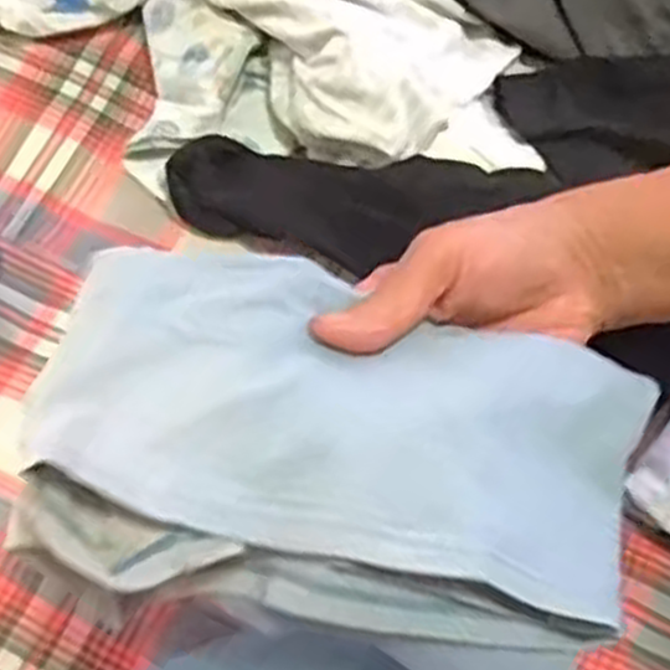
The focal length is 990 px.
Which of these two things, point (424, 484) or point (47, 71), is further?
point (47, 71)

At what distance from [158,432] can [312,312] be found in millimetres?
77

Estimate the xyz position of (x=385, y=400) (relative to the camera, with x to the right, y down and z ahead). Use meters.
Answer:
(0.018, 0.023, 0.346)

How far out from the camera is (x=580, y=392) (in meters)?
0.374

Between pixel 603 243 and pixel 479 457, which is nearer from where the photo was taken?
pixel 479 457

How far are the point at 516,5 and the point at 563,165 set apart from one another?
4.23 inches

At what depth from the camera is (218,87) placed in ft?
1.934

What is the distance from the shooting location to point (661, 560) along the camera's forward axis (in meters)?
0.495

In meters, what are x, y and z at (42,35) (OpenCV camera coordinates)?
(-0.182, -0.186, 0.627)

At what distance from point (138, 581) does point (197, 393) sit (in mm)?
66

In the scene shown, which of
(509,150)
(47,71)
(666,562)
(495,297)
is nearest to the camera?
(495,297)

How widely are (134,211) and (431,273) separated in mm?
275

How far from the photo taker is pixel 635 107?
0.571 metres

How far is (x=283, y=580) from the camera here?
12.70 inches

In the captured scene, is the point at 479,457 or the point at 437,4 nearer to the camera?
the point at 479,457

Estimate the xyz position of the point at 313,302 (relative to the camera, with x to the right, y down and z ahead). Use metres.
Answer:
(-0.008, -0.012, 0.368)

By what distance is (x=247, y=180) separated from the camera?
0.557m

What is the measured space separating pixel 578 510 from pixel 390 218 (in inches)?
8.71

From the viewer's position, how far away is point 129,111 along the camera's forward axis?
2.040ft

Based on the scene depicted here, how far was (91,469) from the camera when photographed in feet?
1.000

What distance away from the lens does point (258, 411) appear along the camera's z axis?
1.104 feet

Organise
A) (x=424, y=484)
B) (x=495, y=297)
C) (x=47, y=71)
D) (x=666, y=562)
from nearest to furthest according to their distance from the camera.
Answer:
(x=424, y=484)
(x=495, y=297)
(x=666, y=562)
(x=47, y=71)

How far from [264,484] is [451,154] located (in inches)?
11.64
